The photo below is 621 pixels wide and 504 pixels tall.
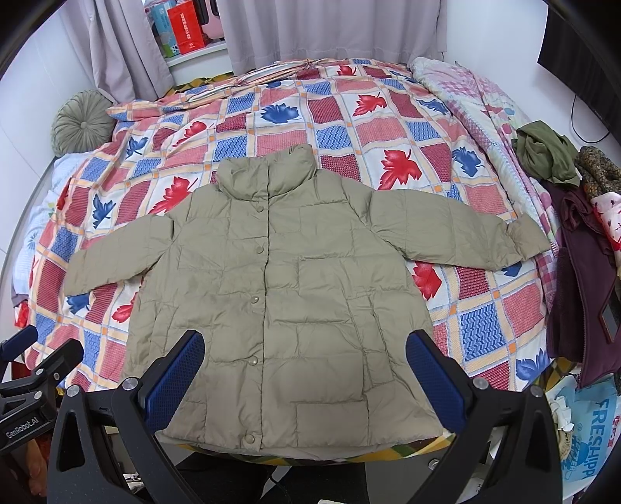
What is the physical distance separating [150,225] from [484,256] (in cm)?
74.0

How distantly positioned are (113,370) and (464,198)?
89.9 centimetres

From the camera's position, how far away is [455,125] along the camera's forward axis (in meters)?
0.583

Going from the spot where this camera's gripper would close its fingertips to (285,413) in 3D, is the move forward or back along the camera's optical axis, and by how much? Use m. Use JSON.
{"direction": "forward", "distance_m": 0.161}

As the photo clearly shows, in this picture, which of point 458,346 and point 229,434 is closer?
point 229,434

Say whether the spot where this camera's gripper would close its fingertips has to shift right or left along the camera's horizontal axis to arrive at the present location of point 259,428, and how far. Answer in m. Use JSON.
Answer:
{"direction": "left", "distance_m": 0.064}

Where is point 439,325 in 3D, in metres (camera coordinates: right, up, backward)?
(0.238, -0.105, -0.363)

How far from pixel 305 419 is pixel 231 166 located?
53.2 centimetres

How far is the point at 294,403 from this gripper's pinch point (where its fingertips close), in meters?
0.233

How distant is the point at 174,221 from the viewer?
0.494 m

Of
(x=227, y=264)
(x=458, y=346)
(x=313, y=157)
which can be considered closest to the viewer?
(x=458, y=346)

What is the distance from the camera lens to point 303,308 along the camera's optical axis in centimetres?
38.2

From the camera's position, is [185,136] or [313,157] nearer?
[313,157]

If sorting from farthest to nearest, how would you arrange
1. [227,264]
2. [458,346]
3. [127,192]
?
1. [127,192]
2. [227,264]
3. [458,346]

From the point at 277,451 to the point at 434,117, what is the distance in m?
0.949

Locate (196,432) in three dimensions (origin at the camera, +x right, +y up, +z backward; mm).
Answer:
(-168, -260, -276)

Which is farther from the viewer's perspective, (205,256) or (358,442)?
(205,256)

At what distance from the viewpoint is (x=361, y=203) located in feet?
1.532

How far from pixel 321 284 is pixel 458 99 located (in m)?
0.853

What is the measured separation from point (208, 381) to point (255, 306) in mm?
151

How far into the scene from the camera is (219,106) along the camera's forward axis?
683 millimetres

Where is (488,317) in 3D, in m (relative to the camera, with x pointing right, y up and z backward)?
(0.353, -0.099, -0.349)

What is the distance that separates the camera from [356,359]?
33.3 cm

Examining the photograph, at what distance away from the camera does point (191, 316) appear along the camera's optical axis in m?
0.383

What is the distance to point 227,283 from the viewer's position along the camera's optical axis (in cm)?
41.8

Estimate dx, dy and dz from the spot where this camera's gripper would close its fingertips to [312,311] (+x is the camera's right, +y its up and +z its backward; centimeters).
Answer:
(1.2, -3.7, -25.0)

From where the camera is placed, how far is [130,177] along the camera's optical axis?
58.4 centimetres
